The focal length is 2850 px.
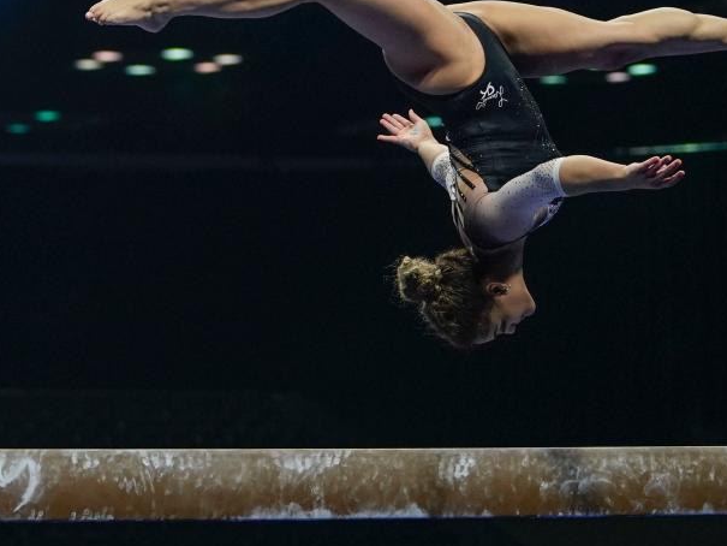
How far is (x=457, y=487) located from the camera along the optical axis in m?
7.52

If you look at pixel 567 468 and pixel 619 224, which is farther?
pixel 619 224

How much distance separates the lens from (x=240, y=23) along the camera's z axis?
2281cm

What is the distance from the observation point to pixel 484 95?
26.4 ft

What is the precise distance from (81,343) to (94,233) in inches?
46.9

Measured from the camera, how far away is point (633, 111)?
26.9 metres

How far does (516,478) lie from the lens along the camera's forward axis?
24.9 feet

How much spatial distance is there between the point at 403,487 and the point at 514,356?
75.0ft

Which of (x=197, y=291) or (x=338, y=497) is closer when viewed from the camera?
(x=338, y=497)

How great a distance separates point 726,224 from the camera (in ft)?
95.8

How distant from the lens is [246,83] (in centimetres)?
2613

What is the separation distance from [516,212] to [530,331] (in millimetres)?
22654

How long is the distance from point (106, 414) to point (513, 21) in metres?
21.3

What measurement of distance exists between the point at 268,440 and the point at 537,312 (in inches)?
125

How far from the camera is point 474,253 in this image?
8.13m

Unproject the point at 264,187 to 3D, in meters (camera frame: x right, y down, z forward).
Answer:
(-1.10, -0.96, 31.76)

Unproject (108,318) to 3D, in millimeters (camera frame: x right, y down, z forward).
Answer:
(-2745, 485, 30786)

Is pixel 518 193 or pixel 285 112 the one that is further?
pixel 285 112

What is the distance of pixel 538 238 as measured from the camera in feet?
99.9

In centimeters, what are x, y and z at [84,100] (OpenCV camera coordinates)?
(-266, -164, 2722)

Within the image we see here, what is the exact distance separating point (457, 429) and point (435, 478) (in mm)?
22717
